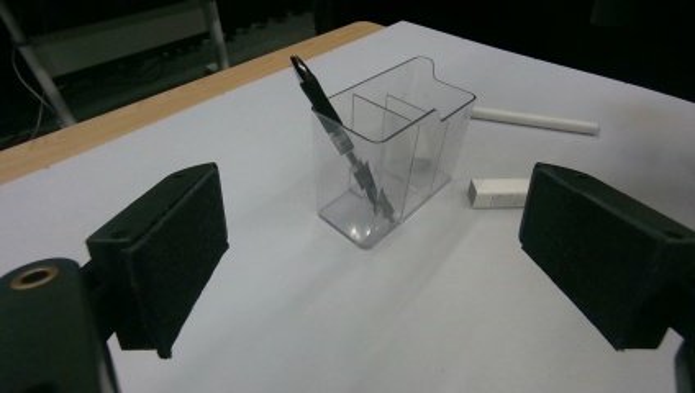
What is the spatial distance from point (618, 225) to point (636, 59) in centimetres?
83.2

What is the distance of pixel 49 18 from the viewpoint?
1.610 metres

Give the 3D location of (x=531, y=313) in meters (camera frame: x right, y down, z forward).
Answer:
(0.126, 0.080, 0.242)

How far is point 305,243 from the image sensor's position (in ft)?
0.930

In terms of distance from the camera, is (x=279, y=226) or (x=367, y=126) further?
(x=279, y=226)

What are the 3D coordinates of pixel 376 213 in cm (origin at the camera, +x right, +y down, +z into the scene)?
(2.0, 1.2, 25.2)

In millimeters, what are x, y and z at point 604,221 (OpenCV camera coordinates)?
(52, 5, 71)

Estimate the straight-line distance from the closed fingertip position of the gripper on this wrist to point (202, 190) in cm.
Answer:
4.5

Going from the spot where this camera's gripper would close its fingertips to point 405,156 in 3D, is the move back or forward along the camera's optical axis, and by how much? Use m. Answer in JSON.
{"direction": "forward", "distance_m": 0.132}

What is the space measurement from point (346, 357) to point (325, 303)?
4.0 centimetres

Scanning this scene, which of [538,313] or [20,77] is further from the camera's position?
[20,77]

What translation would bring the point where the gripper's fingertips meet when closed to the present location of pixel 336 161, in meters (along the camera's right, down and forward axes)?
(-0.012, -0.020, 0.136)

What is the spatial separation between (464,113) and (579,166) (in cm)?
16.6

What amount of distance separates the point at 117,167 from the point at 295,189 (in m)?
0.181

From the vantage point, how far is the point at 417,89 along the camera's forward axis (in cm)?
31.4

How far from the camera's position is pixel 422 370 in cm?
21.4

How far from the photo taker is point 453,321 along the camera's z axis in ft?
0.778

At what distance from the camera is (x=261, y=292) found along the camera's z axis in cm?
25.1

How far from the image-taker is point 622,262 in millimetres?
68

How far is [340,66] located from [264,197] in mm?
285

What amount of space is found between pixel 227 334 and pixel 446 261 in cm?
16.5

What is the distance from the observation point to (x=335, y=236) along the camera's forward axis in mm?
290

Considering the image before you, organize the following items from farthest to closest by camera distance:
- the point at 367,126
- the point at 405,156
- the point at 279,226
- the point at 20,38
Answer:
the point at 20,38 > the point at 279,226 > the point at 367,126 > the point at 405,156

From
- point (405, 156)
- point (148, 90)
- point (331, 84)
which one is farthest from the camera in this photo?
point (148, 90)

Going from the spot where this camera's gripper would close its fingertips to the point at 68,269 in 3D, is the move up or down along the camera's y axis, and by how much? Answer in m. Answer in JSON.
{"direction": "down", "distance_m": 0.018}

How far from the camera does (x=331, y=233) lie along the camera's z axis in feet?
0.956
